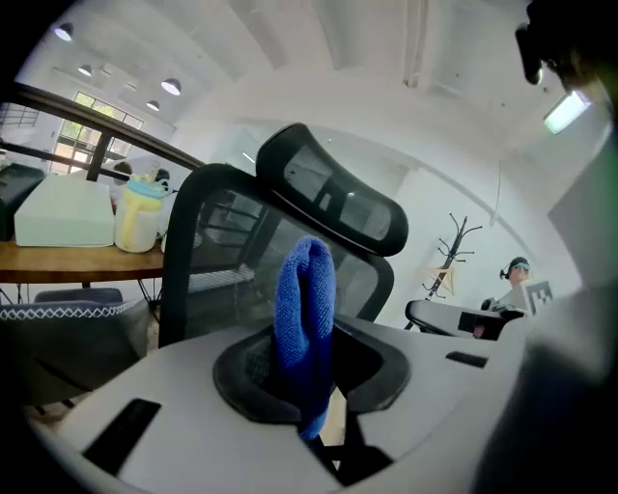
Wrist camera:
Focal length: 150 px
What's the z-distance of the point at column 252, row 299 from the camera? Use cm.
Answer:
25.4 cm.
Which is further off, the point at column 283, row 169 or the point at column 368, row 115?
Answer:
The point at column 368, row 115.
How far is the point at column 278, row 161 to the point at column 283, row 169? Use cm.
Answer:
1.5 cm.
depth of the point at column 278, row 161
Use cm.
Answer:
20.2 cm.
